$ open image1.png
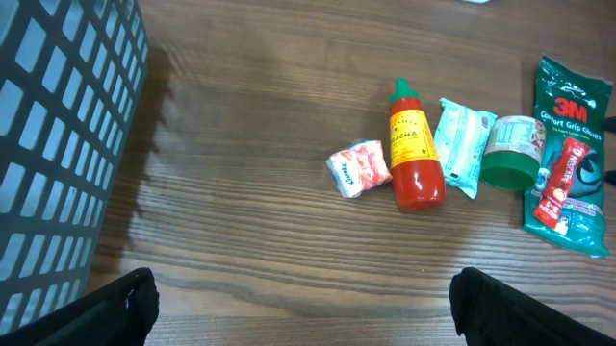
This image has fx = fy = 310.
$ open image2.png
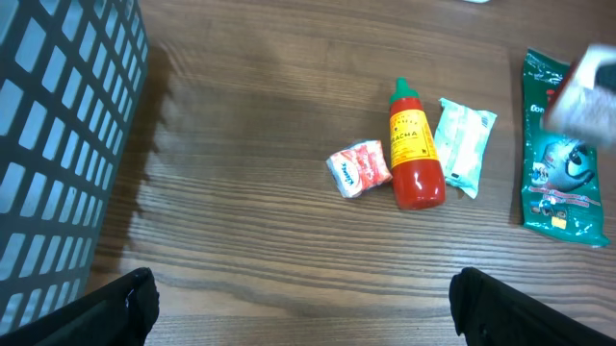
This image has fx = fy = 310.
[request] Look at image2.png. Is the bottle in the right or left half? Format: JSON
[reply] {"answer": "right"}
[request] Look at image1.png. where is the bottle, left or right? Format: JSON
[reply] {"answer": "right"}
